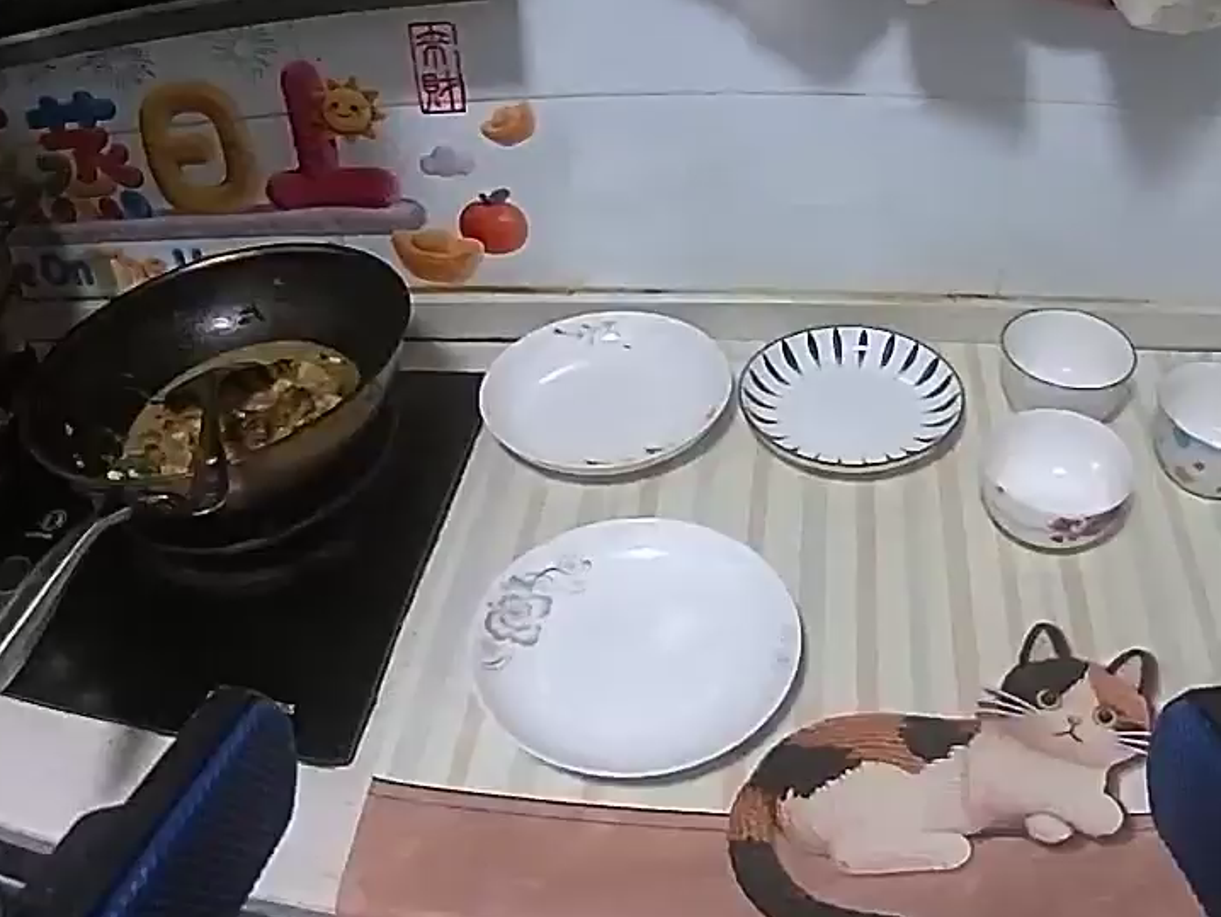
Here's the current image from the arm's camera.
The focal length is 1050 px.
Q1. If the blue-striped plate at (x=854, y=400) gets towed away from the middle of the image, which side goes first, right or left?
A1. right

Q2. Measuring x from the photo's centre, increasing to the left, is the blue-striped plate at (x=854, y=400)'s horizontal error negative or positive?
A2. negative

